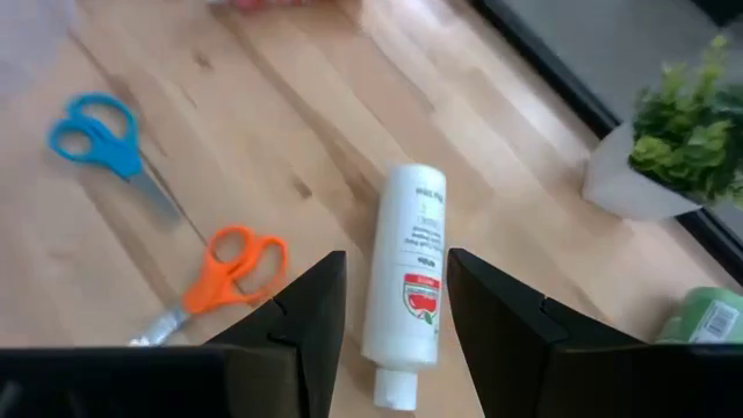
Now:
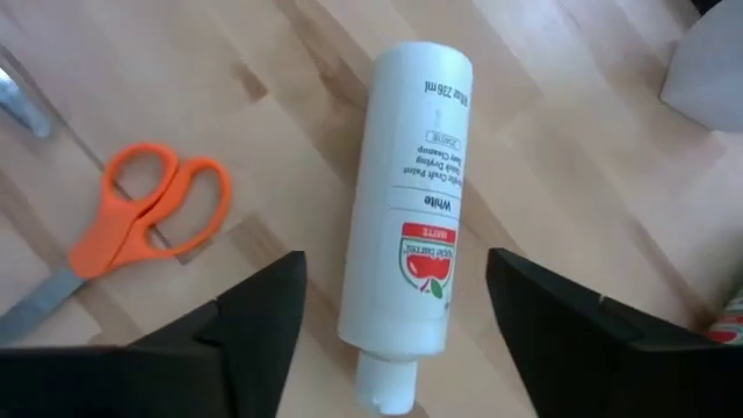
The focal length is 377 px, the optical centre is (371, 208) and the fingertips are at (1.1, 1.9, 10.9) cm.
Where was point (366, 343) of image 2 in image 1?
[382, 356]
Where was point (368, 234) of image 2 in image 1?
[382, 282]
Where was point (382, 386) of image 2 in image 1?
[394, 387]
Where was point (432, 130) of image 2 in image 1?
[421, 217]
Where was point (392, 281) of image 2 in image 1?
[399, 310]
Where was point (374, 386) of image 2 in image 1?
[388, 388]
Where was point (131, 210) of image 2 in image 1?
[223, 269]
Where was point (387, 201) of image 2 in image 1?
[394, 260]
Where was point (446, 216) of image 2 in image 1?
[432, 270]
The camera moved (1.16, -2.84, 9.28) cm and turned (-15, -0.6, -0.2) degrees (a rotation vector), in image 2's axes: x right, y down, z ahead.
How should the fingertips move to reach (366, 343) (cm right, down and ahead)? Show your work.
Same point in image 1: (382, 356)
Lens distortion: small
With the camera's turn undone = (382, 356) rotated by (15, 0.6, 0.2) degrees = (385, 251)
Shift in y = 251 − 343 = -92 px
Pixels from centre = 251 − 208 = 43 px
Depth = (focal length × move down − pixels from centre × move ahead) / shift = (377 × (-2.84) − 43 × 9.28) / (-92) = (-1070.68 − 399.04) / (-92) = -1469.72 / (-92) = 16.0 cm
Right of the camera = (x − centre x) × depth / focal length = (366 − 371) × 16.0 / 377 = -0.2 cm
Down from the camera = (y − centre y) × depth / focal length = (343 − 208) × 16.0 / 377 = 5.7 cm
Offset = (right, down, depth) − fingertips = (-0.2, 5.7, 16.0) − (1.1, 1.9, 10.9) = (-1.3, 3.8, 5.1) cm
Between the fingers? no
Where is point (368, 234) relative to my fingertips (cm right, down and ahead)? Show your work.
Same point in image 1: (382, 282)
Lens distortion: small
With the camera's turn undone = (382, 282) rotated by (15, 0.6, 0.2) degrees = (386, 182)
Shift in y = 182 − 234 = -52 px
Pixels from centre = 182 − 208 = -26 px
Depth = (focal length × move down − pixels from centre × move ahead) / shift = (377 × (-2.84) − (-26) × 9.28) / (-52) = (-1070.68 − (-241.28)) / (-52) = -829.4 / (-52) = 15.9 cm
Right of the camera = (x − centre x) × depth / focal length = (368 − 371) × 15.9 / 377 = -0.1 cm
Down from the camera = (y − centre y) × depth / focal length = (234 − 208) × 15.9 / 377 = 1.1 cm
Offset = (right, down, depth) − fingertips = (-0.1, 1.1, 15.9) − (1.1, 1.9, 10.9) = (-1.2, -0.8, 5.0) cm
Between the fingers? no
